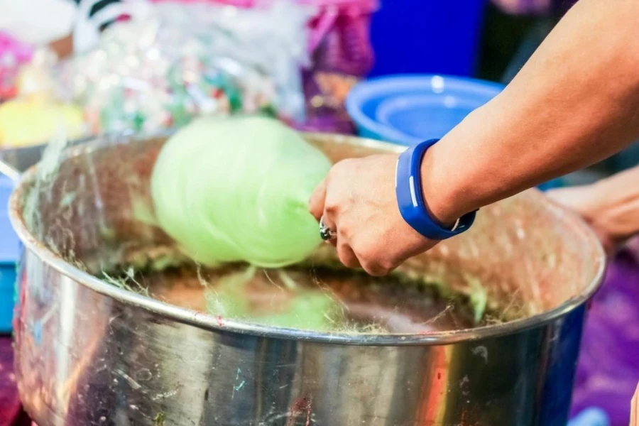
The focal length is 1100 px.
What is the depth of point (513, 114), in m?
0.79
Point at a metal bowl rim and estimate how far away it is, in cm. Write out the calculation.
Location: (307, 334)
Endpoints: (18, 236), (580, 304)
Apparent span = √((580 − 18)² + (304 − 236)²) = 566 px
Physical span ≈ 43.7 cm
Distance from the camera = focal length × physical span / apparent span = 1100 × 43.7 / 566 = 84.9 cm
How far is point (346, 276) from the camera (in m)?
1.28
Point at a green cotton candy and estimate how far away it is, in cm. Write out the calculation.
Location: (239, 192)
Endpoints: (153, 173), (306, 206)
Apparent span = √((306 − 153)² + (206 − 173)²) = 157 px
Physical span ≈ 16.0 cm
Distance from the camera = focal length × physical span / apparent span = 1100 × 16.0 / 157 = 112.1 cm
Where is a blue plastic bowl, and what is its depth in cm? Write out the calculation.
Location: (415, 106)
Endpoints: (350, 114), (502, 89)
Apparent span = √((502 − 350)² + (114 − 89)²) = 154 px
Physical span ≈ 23.3 cm
Distance from the camera = focal length × physical span / apparent span = 1100 × 23.3 / 154 = 166.4 cm
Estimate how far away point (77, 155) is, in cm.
117.5
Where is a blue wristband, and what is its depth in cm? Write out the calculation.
Location: (416, 197)
Endpoints: (401, 153), (441, 239)
Apparent span = √((441 − 401)² + (239 − 153)²) = 95 px
Physical span ≈ 7.4 cm
Distance from the camera = focal length × physical span / apparent span = 1100 × 7.4 / 95 = 85.7 cm
